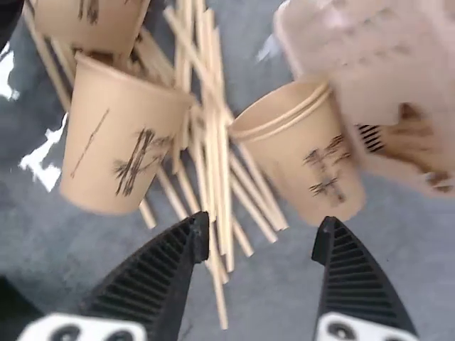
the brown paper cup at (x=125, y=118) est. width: 0.06 m
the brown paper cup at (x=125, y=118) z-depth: 0.18 m
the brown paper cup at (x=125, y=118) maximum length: 0.09 m
